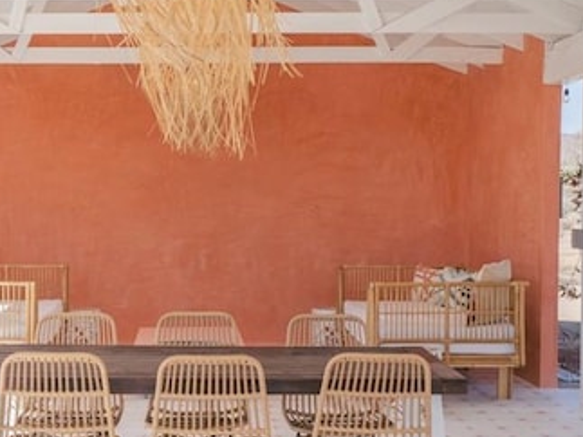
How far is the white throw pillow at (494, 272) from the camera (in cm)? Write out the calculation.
Endpoints: (475, 275), (513, 274)
Actual span: about 31.1 cm
Span in pixels = sqrt((513 - 475)^2 + (275 - 274)^2) = 38 px
Focal length: about 870 px
Depth = focal length * actual span / span in pixels = 870 * 31.1 / 38 = 712.0 cm
